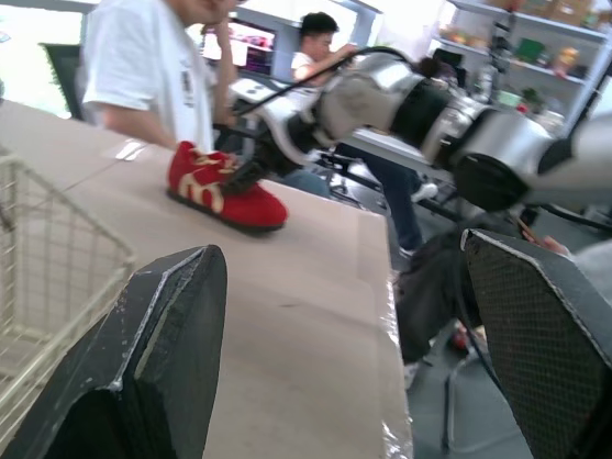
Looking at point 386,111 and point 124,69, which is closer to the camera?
point 386,111

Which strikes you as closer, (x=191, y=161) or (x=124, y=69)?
(x=191, y=161)

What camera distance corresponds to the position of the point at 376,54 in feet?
1.338

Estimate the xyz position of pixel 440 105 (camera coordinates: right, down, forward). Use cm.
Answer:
(11.6, -10.7, 37.5)

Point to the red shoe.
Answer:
(203, 186)

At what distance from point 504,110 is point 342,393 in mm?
266

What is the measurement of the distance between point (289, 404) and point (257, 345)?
0.199 ft

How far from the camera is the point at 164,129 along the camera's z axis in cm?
92.9

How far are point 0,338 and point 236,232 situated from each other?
271 millimetres

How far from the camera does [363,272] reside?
50.6 cm

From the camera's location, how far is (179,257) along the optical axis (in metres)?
0.082

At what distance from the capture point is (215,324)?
8.9 centimetres

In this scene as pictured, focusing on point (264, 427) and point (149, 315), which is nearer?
point (149, 315)

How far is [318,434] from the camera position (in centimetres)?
29.5

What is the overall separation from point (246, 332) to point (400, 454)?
5.81 inches

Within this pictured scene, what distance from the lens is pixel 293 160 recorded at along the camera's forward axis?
48.4 cm

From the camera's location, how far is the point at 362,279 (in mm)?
491

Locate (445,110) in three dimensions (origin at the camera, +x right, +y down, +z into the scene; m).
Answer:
(0.120, -0.103, 0.374)
